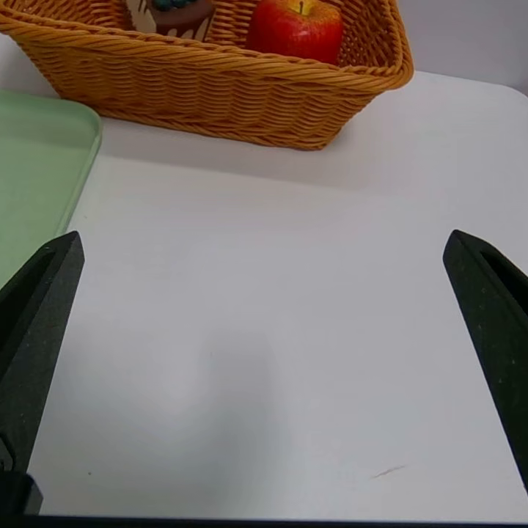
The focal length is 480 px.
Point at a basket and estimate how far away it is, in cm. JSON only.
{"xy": [212, 89], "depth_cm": 33.6}
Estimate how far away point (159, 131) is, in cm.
38.6
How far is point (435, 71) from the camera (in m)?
0.506
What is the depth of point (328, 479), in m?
0.230
